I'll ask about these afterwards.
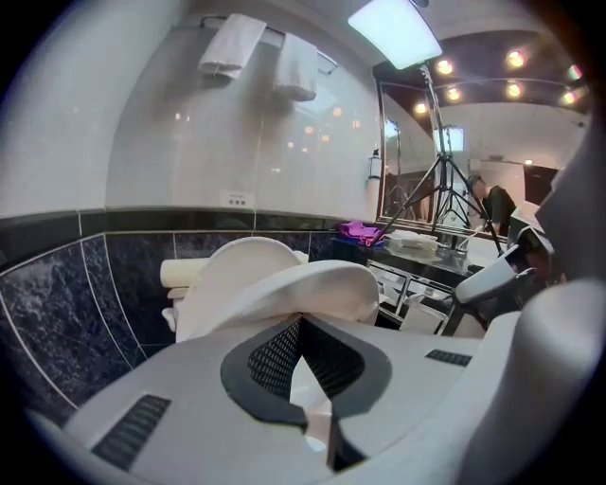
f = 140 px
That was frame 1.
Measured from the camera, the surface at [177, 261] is 30.1 cm away.
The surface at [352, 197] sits 65.5 cm from the camera.
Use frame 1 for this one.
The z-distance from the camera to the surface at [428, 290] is 31.2 cm.
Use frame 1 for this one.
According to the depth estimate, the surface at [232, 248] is 24.8 cm from the camera.
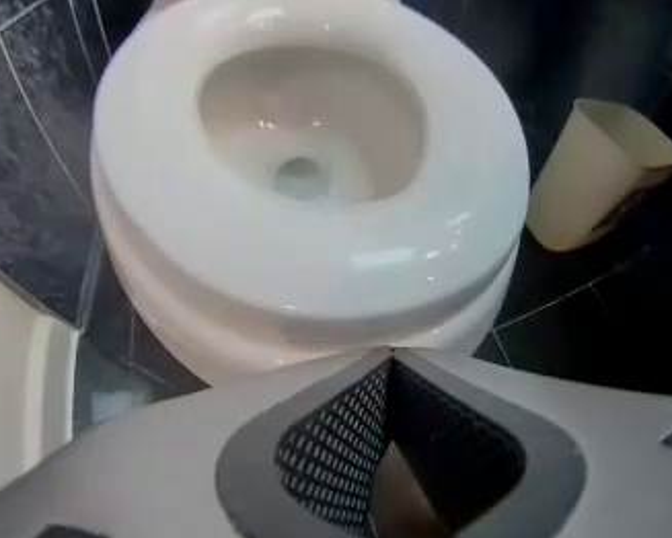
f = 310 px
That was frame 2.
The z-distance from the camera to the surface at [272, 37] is 32.4 cm.
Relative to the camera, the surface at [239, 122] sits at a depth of 38.8 cm.
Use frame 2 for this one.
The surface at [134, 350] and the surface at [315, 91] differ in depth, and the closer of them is the surface at [315, 91].
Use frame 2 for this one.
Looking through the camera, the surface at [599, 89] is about 51.6 cm away.
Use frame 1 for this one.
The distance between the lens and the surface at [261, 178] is 42.2 cm.
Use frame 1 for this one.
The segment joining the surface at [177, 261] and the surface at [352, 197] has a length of 72.2 cm.
